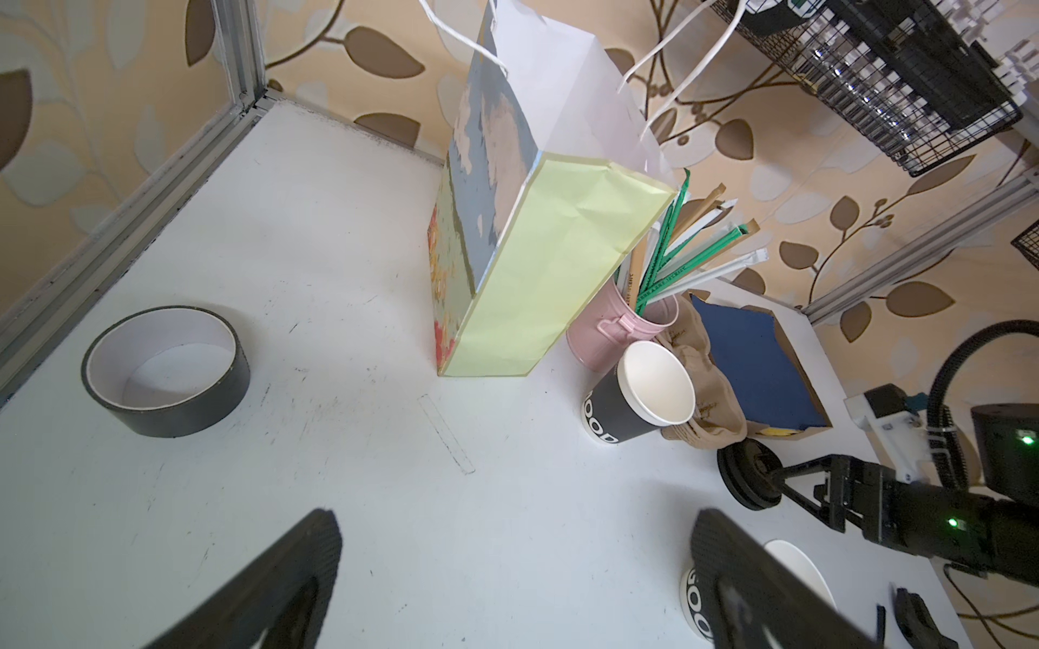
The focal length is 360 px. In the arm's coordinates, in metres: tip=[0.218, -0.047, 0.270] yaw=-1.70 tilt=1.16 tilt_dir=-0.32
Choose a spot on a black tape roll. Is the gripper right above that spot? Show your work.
Black tape roll: at (175, 411)
Going straight down, the gripper lands at: (379, 594)
Offset right in the image ≈ -0.168 m
Offset up in the image ≈ 0.098 m
Image right, in the arm's axes = (cos(yaw), sin(yaw)) = (cos(-1.70), sin(-1.70)) = (-0.129, -0.992)
Image up, in the arm's axes = (-sin(yaw), cos(yaw)) = (0.992, -0.129)
Move = offset right · image right + offset up · image up = -0.168 · (-0.129, -0.992) + 0.098 · (0.992, -0.129) = (0.119, 0.154) m
New position = tip + move = (0.218, -0.047) + (0.119, 0.154) = (0.337, 0.107) m
Length of the move = √(0.119² + 0.154²) = 0.195 m
Lined up (within 0.02 m)? 0.195 ≥ 0.02, so no
